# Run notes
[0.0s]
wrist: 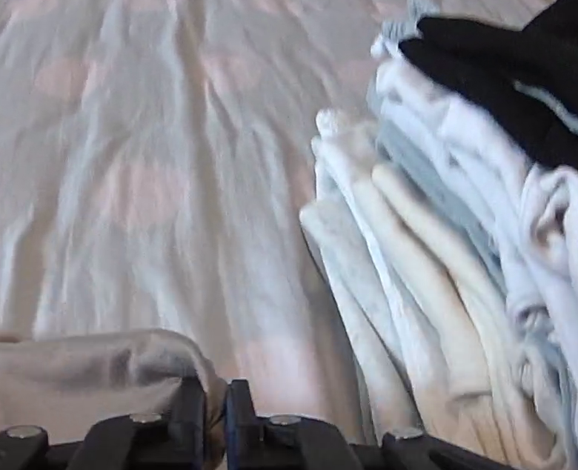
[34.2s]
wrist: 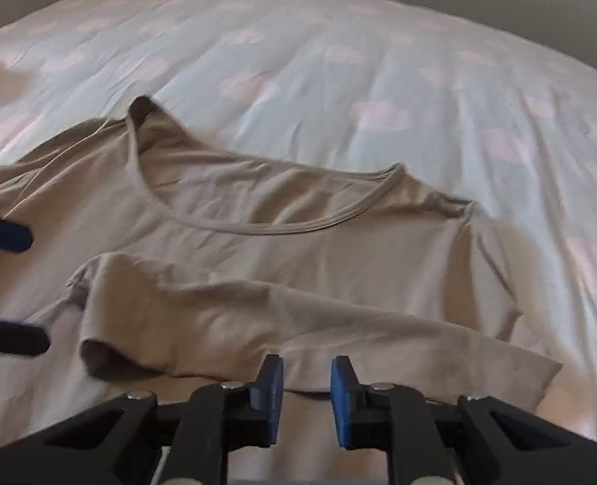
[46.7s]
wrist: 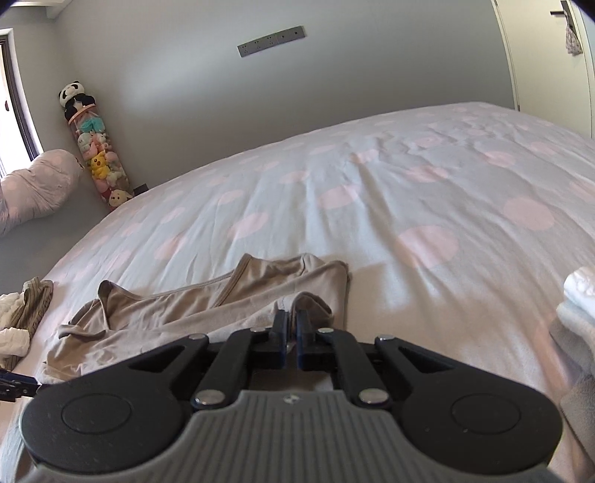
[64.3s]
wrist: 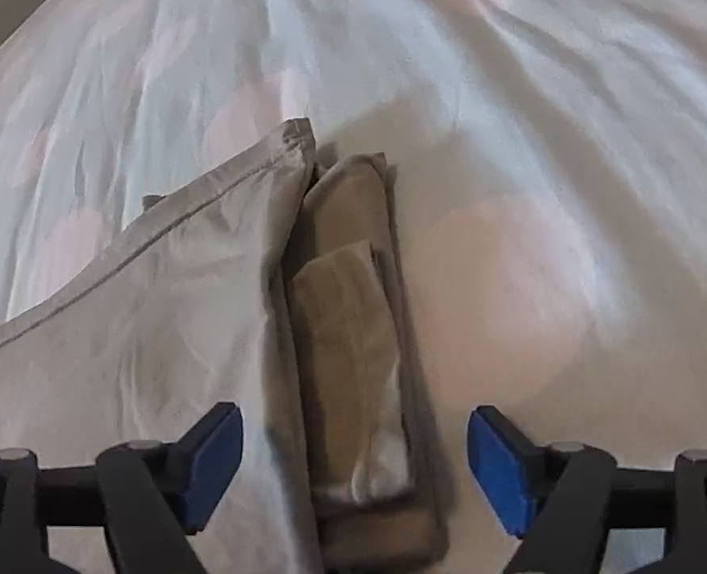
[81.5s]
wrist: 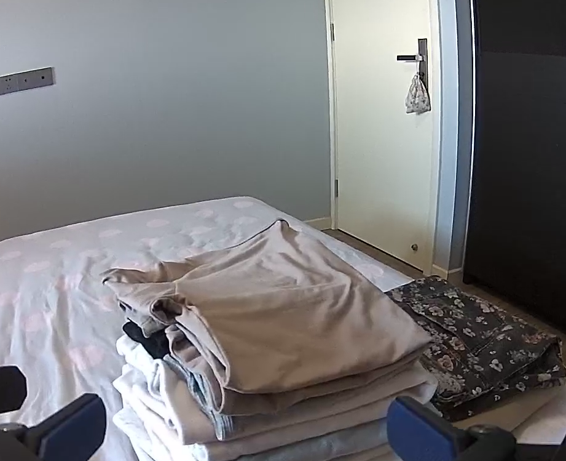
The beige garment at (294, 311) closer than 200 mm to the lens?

no

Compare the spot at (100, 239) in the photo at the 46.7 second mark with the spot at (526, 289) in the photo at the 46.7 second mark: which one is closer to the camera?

The spot at (526, 289) in the photo at the 46.7 second mark, by the look of it.

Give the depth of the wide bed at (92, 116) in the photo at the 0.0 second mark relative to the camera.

Close to 437 mm.

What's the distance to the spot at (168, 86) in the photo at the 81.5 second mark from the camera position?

About 2158 mm.

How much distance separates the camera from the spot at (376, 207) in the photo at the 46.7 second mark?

About 364 mm.

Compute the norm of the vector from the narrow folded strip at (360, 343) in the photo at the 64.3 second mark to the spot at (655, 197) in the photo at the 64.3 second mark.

Roughly 100 mm.

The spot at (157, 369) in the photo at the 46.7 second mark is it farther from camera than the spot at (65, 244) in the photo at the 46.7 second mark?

no

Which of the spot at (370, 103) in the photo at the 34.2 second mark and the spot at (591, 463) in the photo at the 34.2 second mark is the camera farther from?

The spot at (370, 103) in the photo at the 34.2 second mark sits farther back.

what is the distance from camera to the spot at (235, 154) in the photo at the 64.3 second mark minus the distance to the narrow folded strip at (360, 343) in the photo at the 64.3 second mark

101 mm behind.

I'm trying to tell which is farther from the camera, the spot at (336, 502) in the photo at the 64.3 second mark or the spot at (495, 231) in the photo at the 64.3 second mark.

That's the spot at (495, 231) in the photo at the 64.3 second mark.

